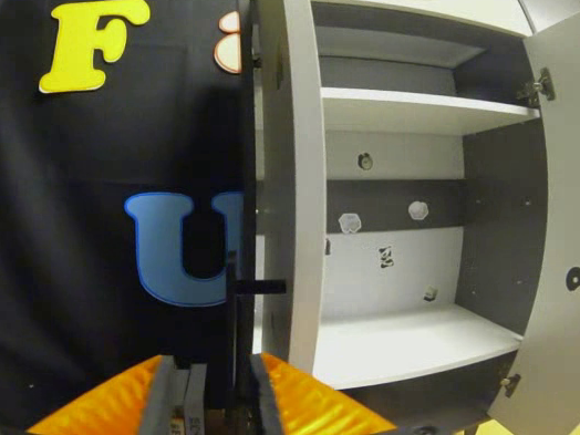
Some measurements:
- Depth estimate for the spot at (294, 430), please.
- 85 mm.
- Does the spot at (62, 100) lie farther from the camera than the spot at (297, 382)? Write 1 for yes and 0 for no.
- 1
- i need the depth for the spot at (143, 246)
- 775 mm.
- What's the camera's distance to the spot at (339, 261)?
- 765 mm.
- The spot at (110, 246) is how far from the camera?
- 754 mm.
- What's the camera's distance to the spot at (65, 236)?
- 719 mm.
